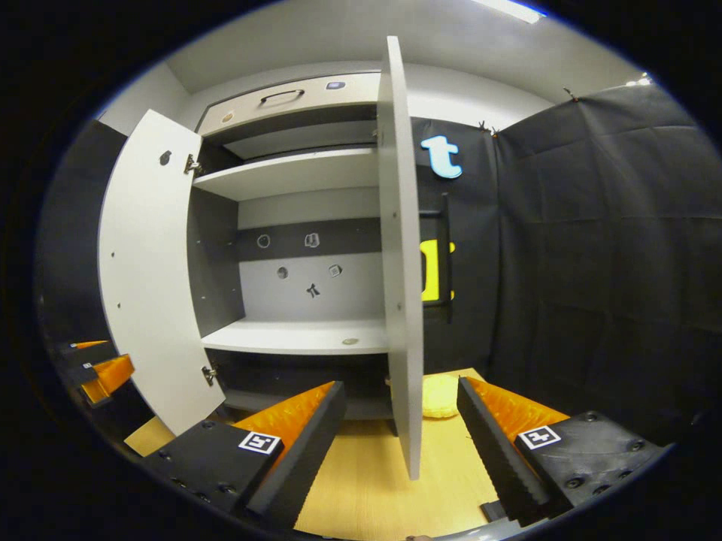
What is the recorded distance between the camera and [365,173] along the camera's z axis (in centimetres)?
56.0

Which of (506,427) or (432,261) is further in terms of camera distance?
(432,261)

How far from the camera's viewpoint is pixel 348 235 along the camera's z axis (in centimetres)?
68.1

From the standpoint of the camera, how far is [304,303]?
2.322 ft

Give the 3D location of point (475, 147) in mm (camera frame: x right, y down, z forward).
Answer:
(597, -778, 1040)

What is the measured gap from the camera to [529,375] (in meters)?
0.803

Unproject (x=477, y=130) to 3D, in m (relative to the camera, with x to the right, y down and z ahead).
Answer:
(0.634, -0.936, 1.037)

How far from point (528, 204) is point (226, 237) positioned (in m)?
1.206

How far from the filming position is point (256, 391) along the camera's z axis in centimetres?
59.3

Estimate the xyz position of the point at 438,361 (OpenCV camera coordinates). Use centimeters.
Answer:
(39.4, 54.3, 113.1)

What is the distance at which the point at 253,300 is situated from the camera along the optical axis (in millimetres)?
714

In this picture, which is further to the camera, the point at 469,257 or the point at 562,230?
the point at 469,257

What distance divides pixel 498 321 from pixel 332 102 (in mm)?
1267

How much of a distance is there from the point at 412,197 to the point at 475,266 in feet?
3.415

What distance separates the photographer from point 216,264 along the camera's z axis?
0.587 meters

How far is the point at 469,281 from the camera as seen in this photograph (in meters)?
1.097

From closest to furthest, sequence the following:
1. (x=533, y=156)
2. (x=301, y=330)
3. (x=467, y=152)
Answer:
(x=301, y=330) → (x=533, y=156) → (x=467, y=152)

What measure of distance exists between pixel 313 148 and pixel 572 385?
4.536ft

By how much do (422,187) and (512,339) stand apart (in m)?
0.962

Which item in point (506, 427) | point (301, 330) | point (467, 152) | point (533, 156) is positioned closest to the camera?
point (506, 427)

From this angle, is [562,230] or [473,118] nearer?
[562,230]

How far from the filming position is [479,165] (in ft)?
3.424

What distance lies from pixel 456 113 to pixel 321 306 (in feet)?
4.601
